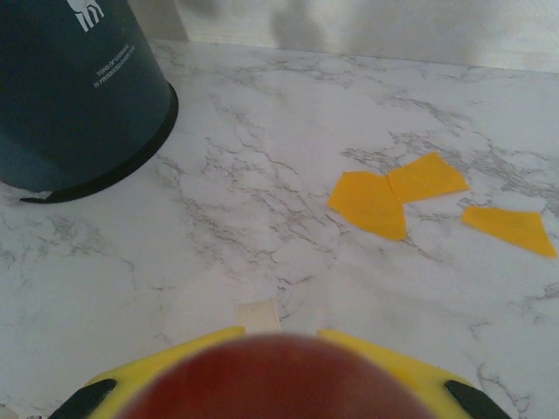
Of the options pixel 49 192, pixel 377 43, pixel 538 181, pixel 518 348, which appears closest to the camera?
pixel 518 348

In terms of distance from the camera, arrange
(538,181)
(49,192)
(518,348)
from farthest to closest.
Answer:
(49,192), (538,181), (518,348)

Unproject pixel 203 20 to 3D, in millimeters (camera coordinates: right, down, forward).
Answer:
(-106, -271, 482)

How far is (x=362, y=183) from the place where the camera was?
32.0cm

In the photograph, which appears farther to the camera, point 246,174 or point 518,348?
point 246,174

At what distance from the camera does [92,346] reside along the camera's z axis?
0.269 metres

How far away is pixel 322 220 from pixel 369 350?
22.9 cm

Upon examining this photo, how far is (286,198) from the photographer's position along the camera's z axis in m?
0.324

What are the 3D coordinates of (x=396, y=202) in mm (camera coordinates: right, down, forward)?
(104, -9, 303)

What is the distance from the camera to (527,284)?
24.7 cm

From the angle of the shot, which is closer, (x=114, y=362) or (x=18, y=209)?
(x=114, y=362)

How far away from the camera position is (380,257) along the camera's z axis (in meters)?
0.276

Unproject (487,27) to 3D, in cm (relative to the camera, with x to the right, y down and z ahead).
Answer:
(21.7, -19.2, 35.4)

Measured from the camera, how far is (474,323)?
0.777 feet

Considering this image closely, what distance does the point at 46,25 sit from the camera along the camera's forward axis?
0.261 meters

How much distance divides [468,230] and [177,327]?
24.5 centimetres

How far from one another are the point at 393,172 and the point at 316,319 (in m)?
0.156

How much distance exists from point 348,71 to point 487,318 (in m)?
0.314

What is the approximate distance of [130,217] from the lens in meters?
0.339

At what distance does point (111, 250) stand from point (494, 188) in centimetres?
34.9

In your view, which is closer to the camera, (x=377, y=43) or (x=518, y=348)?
(x=518, y=348)

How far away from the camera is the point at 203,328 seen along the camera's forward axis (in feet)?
0.868

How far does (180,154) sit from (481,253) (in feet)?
1.005
